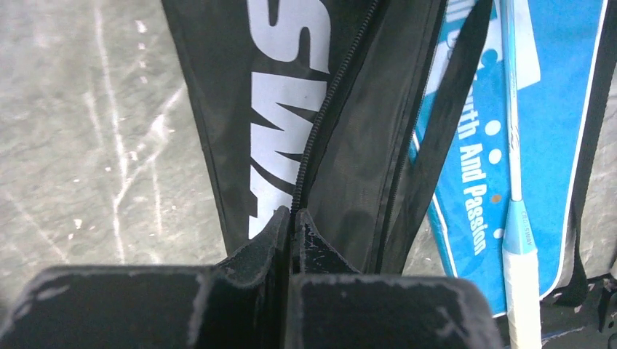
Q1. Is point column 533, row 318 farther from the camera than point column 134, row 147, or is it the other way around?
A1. Point column 533, row 318

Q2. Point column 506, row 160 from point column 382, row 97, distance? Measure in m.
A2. 0.12 m

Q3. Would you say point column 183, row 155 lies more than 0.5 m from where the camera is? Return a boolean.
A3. False

